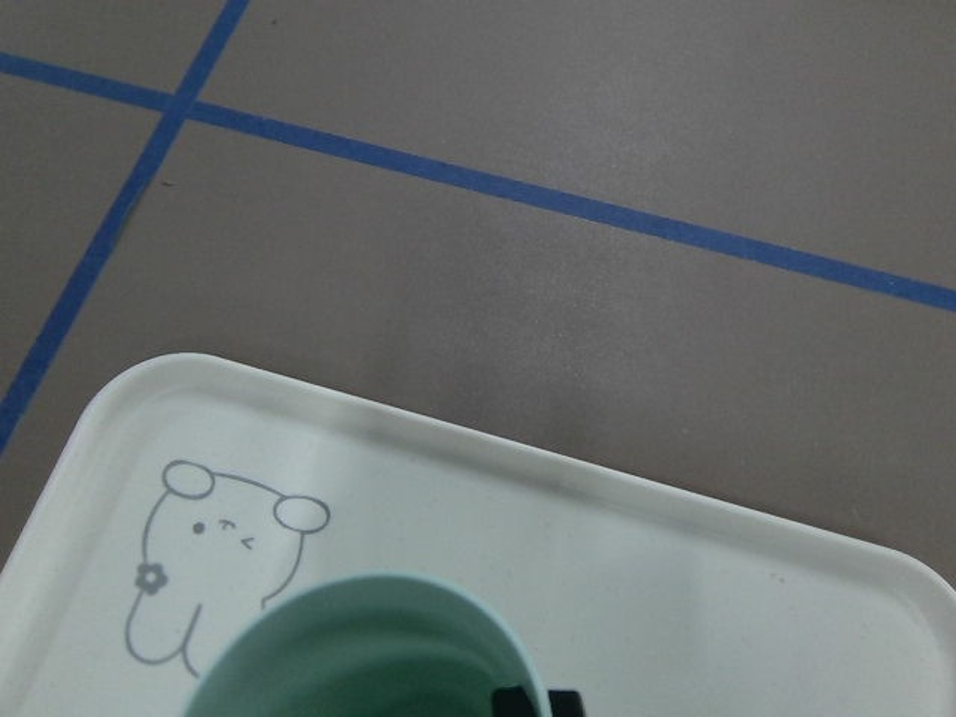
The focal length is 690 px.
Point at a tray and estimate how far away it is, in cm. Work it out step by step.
Location: (655, 598)
Edge pixels: (23, 535), (838, 535)
Size in pixels = 838 - 23 = 815 px
Real size ~ 27.5 cm
Depth = focal length * real size / size in pixels = 690 * 27.5 / 815 = 23.3 cm
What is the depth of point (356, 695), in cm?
20.4
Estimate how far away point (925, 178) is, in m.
0.303
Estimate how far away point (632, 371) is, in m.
0.264
